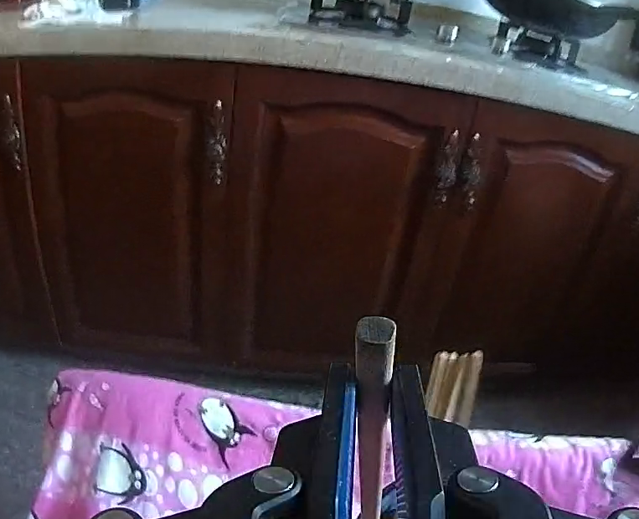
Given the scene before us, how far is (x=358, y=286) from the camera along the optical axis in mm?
1022

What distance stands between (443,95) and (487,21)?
0.579m

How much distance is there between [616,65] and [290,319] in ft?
3.879

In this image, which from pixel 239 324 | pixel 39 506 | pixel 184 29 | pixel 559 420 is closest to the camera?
pixel 39 506

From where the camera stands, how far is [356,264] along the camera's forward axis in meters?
0.990

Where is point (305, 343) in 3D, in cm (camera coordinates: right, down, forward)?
(-3.2, 18.1, 110.8)

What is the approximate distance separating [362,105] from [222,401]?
549 millimetres

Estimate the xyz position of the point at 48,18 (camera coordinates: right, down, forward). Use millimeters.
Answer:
(-493, -422, 756)

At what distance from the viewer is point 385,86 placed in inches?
31.36

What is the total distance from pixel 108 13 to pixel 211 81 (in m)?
0.268

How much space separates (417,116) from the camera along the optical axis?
82.6cm

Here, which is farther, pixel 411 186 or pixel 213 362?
pixel 213 362

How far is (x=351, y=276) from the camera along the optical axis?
100.7 cm

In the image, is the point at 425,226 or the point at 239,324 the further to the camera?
the point at 239,324

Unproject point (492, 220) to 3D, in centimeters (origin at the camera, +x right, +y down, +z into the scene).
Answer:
(32.4, -7.4, 93.4)

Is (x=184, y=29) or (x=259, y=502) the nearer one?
(x=259, y=502)

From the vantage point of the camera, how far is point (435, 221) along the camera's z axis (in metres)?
0.936

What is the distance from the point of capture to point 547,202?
91.0cm

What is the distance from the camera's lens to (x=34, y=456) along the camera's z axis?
0.931 metres

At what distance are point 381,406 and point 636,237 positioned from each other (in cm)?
106.8

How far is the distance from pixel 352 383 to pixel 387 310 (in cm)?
95.7

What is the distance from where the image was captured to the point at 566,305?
1.055 meters

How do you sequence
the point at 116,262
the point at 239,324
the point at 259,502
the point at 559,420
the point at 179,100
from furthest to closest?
the point at 559,420, the point at 239,324, the point at 116,262, the point at 179,100, the point at 259,502
